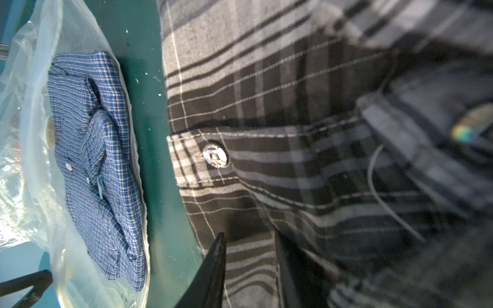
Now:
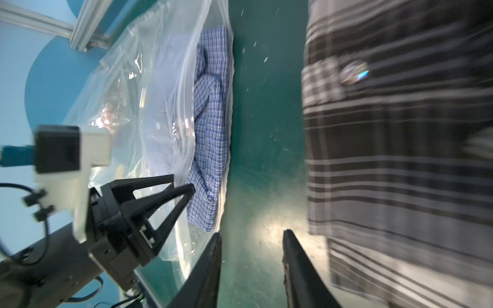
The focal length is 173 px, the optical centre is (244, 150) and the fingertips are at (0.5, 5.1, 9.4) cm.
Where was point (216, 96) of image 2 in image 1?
[112, 142]
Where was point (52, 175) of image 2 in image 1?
out of view
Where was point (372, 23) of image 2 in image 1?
[222, 90]
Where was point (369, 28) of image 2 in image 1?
[221, 95]
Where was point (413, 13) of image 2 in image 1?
[259, 87]
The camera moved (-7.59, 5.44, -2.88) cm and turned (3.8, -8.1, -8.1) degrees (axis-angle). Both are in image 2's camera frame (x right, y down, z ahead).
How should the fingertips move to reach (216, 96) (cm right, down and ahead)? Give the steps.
Same point in image 1: (112, 142)
Lens distortion: small
Without the rotation = (112, 142) rotated by (-3.8, 8.1, 8.1) degrees = (149, 138)
Disparity in x = 149 − 216 = -67 px
Pixels from centre = 149 − 244 = -95 px
Depth = (focal length × move right − pixels from centre × move ahead) / disparity = (173 × (-7.59) − (-95) × (-2.88)) / (-67) = (-1313.07 − 273.6) / (-67) = -1586.67 / (-67) = 23.7 cm
Right of the camera ≈ -3.8 cm
Down from the camera ≈ -6.9 cm
Offset = (right, down, depth) − fingertips = (-3.8, -6.9, 23.7) − (0.5, 5.1, 9.4) = (-4.3, -12.0, 14.3) cm
Is that point where the fingertips would close? no
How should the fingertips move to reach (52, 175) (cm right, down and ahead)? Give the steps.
Same point in image 1: out of view, so can't triangulate
Depth ≈ 13.2 cm
Right of the camera = (x − centre x) × depth / focal length = (52 − 244) × 13.2 / 173 = -14.6 cm
Down from the camera = (y − centre y) × depth / focal length = (175 − 150) × 13.2 / 173 = 1.9 cm
Offset = (right, down, depth) − fingertips = (-14.6, 1.9, 13.2) − (0.5, 5.1, 9.4) = (-15.1, -3.2, 3.8) cm
Is that point where the fingertips would close? no
